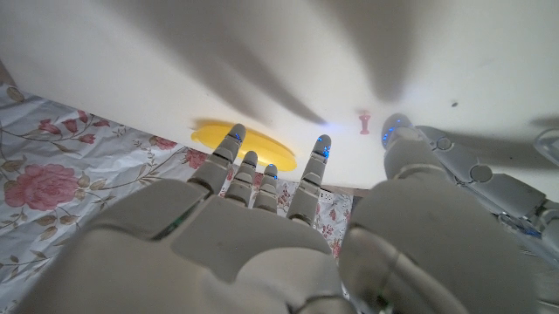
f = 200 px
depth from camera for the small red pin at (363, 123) 17.2 cm
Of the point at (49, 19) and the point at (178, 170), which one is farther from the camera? The point at (178, 170)
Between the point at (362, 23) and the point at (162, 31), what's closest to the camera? The point at (362, 23)
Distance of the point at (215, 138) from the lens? 24.0 cm
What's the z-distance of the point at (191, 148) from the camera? 52.1 cm
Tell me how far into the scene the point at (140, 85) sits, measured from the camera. 19.4 cm
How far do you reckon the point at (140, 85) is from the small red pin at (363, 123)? 21.7 cm
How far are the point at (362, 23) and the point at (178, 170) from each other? 51.2 cm
